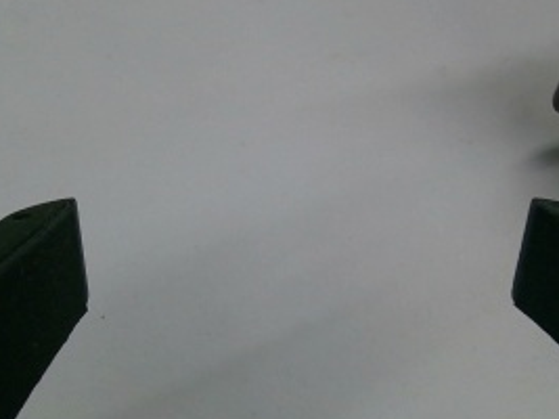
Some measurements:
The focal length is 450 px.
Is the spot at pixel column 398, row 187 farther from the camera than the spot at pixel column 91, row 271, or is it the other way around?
the spot at pixel column 398, row 187
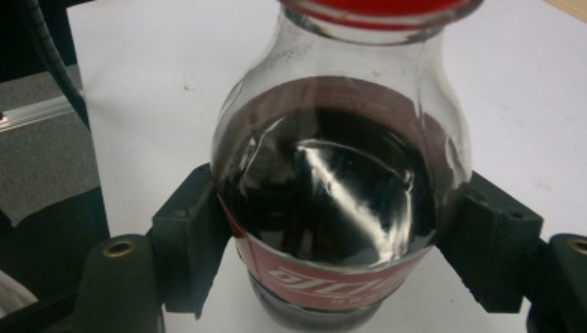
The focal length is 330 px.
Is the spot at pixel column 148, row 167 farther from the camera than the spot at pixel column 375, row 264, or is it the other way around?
the spot at pixel column 148, row 167
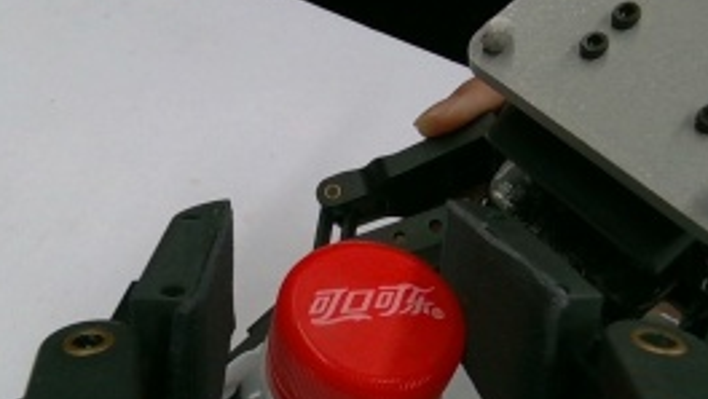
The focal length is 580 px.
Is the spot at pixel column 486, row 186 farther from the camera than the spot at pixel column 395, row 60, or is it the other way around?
the spot at pixel column 395, row 60
